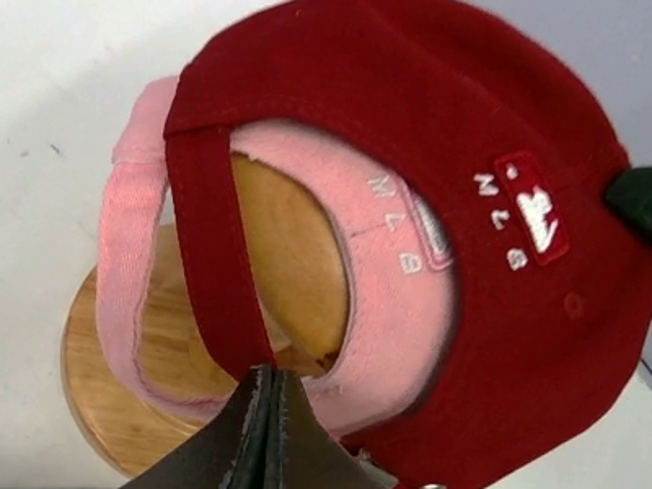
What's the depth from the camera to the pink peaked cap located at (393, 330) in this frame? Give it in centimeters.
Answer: 16.1 centimeters.
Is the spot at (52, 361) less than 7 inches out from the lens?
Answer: No.
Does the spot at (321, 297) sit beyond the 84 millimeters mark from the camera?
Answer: Yes.
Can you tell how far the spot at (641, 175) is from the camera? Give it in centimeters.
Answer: 20.4 centimeters.
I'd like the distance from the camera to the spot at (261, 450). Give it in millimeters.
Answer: 92 millimeters.
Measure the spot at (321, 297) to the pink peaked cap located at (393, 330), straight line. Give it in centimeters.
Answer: 2.0 centimeters.
